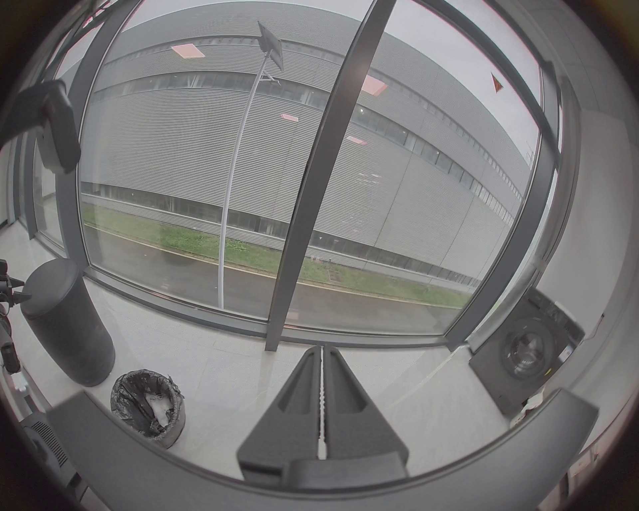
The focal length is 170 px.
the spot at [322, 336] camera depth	97.9 cm
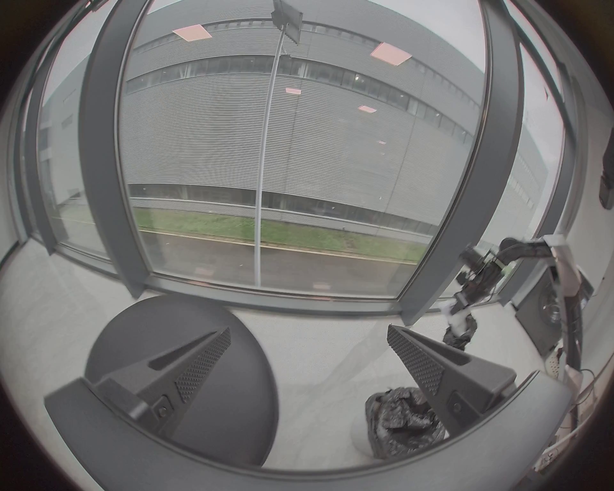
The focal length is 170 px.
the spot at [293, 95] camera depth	36.7 cm
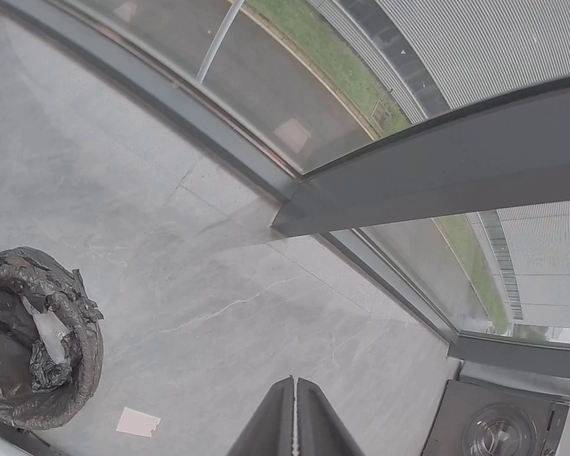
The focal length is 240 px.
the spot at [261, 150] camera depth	65.4 cm
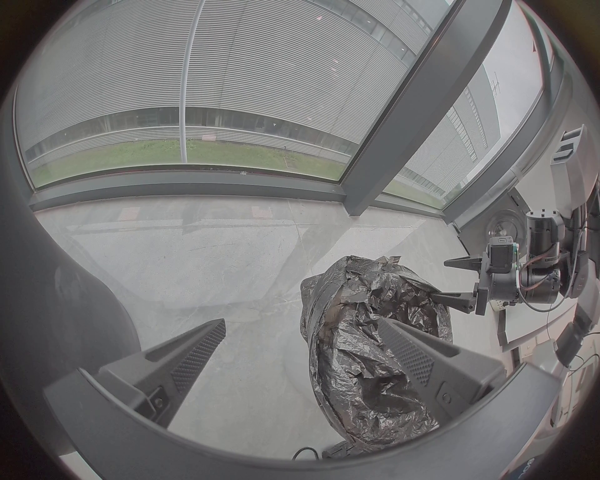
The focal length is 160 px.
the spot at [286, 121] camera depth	42.1 cm
